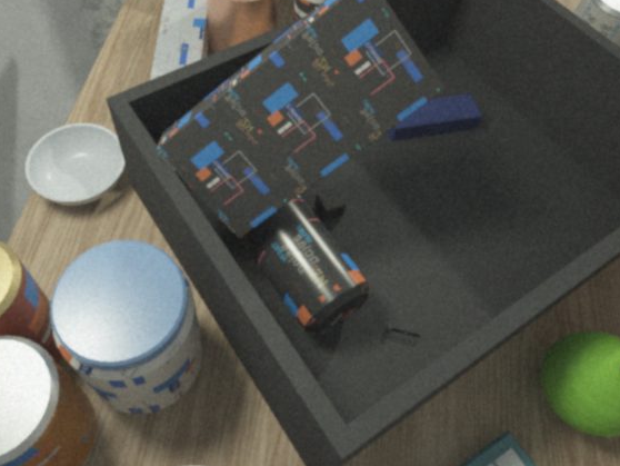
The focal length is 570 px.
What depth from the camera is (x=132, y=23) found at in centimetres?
62.6

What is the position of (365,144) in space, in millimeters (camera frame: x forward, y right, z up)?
(397, 38, 63)

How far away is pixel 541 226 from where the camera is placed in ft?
1.776

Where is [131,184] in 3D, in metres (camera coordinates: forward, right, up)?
(0.514, -0.166, 0.045)

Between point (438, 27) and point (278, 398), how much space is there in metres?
0.432

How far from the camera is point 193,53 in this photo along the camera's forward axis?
0.560 m

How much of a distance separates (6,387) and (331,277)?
0.733ft

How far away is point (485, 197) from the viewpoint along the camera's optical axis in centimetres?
55.1

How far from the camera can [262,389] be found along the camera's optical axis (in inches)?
16.72

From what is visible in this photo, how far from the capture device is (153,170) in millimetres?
389

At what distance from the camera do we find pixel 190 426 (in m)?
0.425

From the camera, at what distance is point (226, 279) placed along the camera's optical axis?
0.355m

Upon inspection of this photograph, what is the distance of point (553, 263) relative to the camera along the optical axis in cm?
52.3

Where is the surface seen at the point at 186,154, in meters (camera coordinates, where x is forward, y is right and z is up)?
(0.389, -0.087, 0.055)
